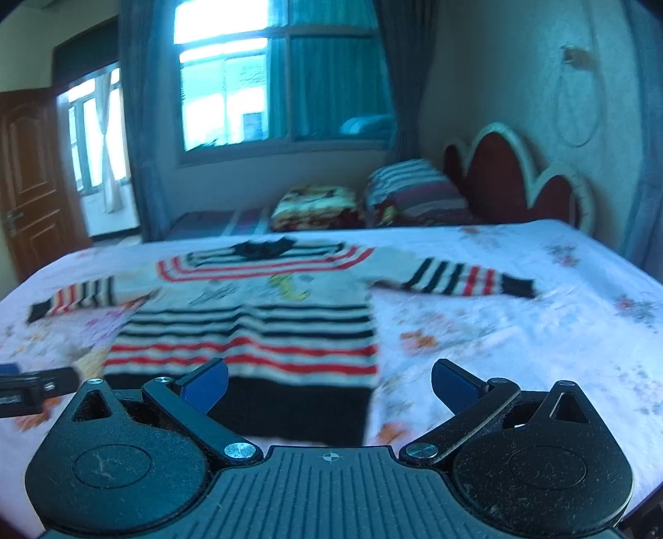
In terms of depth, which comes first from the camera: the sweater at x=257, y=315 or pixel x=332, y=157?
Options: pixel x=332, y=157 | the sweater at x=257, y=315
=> the sweater at x=257, y=315
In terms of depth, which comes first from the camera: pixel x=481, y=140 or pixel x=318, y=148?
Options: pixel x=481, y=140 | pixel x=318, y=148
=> pixel x=481, y=140
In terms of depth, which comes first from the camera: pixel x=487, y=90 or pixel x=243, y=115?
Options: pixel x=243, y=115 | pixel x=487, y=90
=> pixel x=487, y=90
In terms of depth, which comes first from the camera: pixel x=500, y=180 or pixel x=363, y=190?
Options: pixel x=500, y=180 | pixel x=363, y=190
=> pixel x=500, y=180
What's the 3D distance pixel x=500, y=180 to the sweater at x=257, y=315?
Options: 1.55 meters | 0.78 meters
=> 1.55 meters
